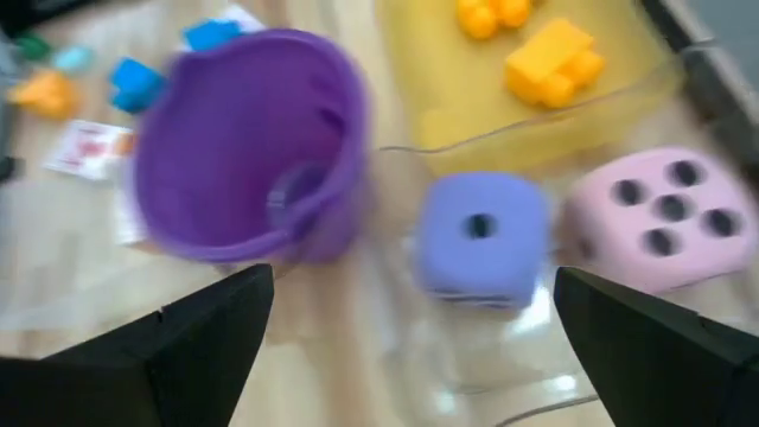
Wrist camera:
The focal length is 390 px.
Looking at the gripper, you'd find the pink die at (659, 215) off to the right in this shot.
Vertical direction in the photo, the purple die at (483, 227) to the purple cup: up.
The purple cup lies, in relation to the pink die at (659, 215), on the left side of it in the image.
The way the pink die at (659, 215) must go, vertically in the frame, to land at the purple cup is up.
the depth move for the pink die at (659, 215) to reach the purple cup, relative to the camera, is farther
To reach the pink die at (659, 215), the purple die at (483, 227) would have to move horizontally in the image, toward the right.
